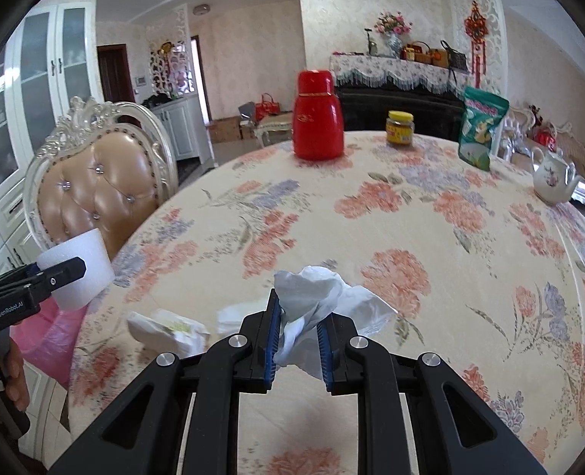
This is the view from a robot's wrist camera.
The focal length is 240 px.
Q1. What distance is the crumpled white tissue located at [319, 293] from the camera at?
A1. approx. 4.2 in

Q2. Depth reading at the spot at pixel [355, 431]?
A2. approx. 5.5 in

Q3. Estimate the distance between the camera and the floral tablecloth located at [410, 236].
A3. approx. 12.7 in

Q4. What is the distance between the camera and the white wrapper located at [170, 329]?
A4. approx. 7.1 in

Q5. Distance from camera to the spot at pixel [193, 106] minus distance to the spot at pixel [125, 284]: what is it?
A5. approx. 91.5 in

Q6. Give me the depth of the spot at pixel [491, 212].
A6. approx. 13.9 in

Q7. The white wrapper located at [170, 329] is how far from the floral tablecloth located at [410, 236]?
A7. approx. 13.1 in

